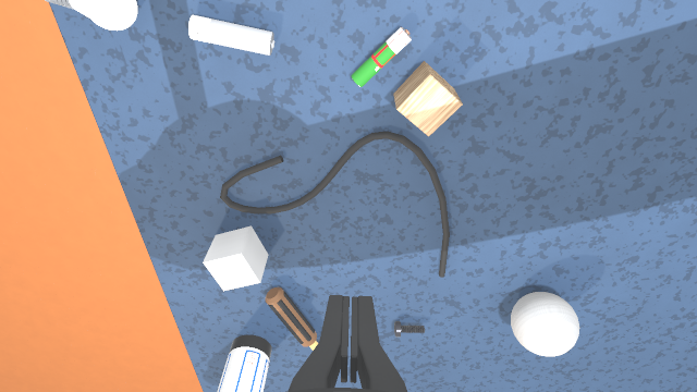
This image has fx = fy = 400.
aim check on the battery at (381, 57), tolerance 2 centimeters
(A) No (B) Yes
(A)
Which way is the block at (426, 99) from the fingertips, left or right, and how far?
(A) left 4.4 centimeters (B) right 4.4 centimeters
(B)
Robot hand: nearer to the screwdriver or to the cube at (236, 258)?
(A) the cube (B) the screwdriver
(A)
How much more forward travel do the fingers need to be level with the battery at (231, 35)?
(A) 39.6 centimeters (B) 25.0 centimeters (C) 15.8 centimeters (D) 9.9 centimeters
(C)
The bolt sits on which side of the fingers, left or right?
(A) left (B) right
(B)
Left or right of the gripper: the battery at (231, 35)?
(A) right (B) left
(B)
